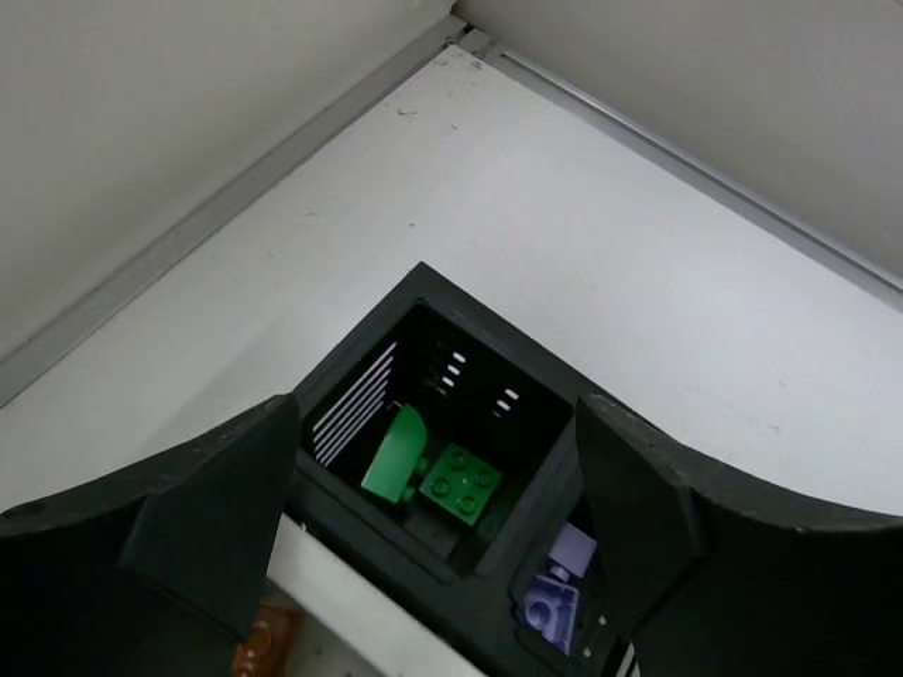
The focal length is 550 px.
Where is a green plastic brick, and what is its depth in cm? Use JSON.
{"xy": [462, 483], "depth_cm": 28.3}
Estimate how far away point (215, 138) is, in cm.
37.1
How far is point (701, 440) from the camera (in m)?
0.368
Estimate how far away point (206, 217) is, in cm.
37.7
